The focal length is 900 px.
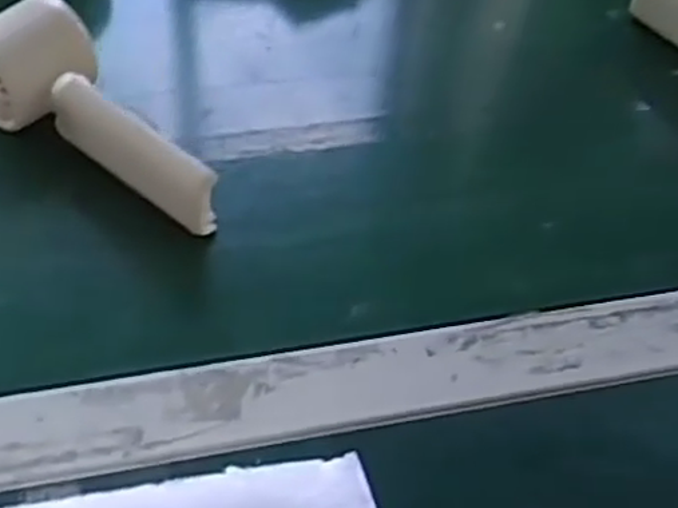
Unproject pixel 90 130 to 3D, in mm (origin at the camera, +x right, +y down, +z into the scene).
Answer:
(-124, -62, 437)

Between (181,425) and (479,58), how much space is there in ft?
1.603

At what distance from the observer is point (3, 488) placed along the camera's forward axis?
1.133 feet

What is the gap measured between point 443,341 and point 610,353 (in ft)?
0.249

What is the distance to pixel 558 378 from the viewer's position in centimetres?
40.7

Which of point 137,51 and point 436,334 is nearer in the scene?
point 436,334

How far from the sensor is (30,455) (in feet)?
1.163

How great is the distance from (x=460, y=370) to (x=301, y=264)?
0.309 feet

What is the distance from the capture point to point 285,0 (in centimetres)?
87.3

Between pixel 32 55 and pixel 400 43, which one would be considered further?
pixel 400 43

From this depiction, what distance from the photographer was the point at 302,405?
384 millimetres

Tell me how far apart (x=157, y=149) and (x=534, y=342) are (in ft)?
0.648

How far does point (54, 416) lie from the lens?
0.363 metres

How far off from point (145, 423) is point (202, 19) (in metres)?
0.623

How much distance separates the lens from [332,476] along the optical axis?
337 millimetres

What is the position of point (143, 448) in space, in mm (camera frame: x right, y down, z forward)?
(-80, 79, 362)

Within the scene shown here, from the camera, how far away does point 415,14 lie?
2.690 ft

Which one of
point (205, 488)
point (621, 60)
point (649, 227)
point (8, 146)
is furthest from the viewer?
point (621, 60)

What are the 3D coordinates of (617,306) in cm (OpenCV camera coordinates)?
(13.3, 2.5, 44.3)

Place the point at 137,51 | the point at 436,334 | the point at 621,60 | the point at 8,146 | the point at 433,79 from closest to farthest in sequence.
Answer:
1. the point at 436,334
2. the point at 8,146
3. the point at 621,60
4. the point at 433,79
5. the point at 137,51

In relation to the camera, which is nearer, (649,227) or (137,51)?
(649,227)

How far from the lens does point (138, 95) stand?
93.9 centimetres

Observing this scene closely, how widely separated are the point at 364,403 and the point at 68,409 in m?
0.125
